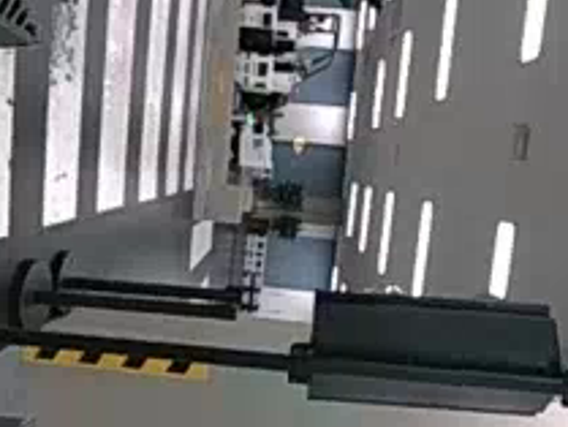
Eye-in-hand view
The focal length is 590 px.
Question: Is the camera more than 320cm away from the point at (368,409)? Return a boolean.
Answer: False

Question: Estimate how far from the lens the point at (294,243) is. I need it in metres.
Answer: The depth is 10.688m.

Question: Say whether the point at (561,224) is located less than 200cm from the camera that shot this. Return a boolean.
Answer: False

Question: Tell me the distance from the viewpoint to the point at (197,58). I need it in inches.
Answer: Close to 226.4in.

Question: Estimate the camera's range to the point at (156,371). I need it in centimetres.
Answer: It's 230.1cm away.

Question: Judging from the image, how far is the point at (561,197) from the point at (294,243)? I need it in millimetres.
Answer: Straight line: 7314mm.

